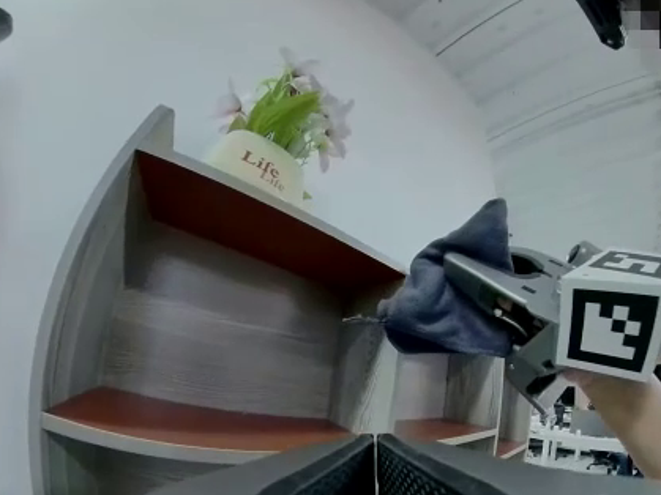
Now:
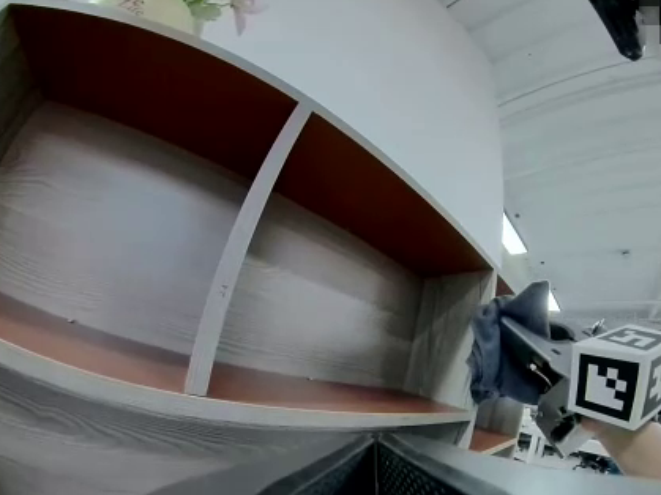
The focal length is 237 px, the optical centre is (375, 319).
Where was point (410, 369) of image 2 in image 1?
[448, 403]
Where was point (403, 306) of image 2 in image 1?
[439, 358]
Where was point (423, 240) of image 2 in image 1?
hidden
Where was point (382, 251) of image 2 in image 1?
hidden
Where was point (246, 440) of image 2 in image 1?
hidden
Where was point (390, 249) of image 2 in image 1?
hidden
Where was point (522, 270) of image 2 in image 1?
hidden
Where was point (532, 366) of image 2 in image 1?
moved
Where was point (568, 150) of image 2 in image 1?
[554, 174]
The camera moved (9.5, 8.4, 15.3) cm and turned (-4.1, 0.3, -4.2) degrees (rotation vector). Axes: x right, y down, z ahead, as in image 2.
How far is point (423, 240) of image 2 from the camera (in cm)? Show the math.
Match in image 1: hidden, so can't triangulate
Depth by eye ≈ 29.8 cm
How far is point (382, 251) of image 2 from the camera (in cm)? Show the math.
Match in image 1: hidden, so can't triangulate
Depth by eye ≈ 35.8 cm
